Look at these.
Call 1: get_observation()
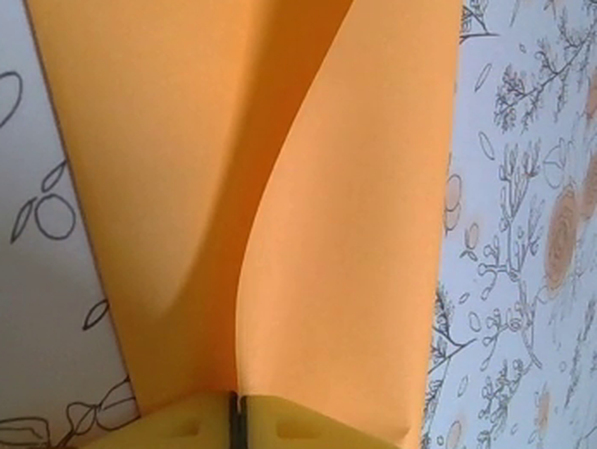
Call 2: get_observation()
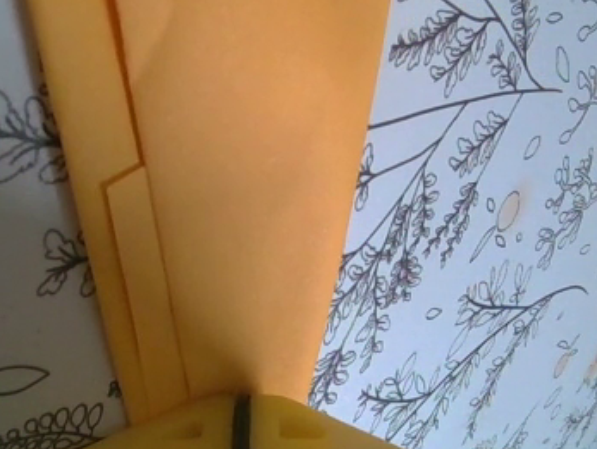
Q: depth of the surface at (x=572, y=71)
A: It's about 14.3 cm away.
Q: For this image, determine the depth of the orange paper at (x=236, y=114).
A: About 7.2 cm from the camera.
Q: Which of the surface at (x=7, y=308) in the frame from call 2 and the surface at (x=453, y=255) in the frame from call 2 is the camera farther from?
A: It's the surface at (x=453, y=255) in the frame from call 2.
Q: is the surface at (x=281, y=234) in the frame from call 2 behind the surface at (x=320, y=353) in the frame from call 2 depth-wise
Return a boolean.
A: false
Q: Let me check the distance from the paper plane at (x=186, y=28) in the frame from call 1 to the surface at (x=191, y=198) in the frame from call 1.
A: Best guess: 2.1 cm.
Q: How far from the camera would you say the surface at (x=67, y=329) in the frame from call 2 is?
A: Somewhere near 6.9 cm.
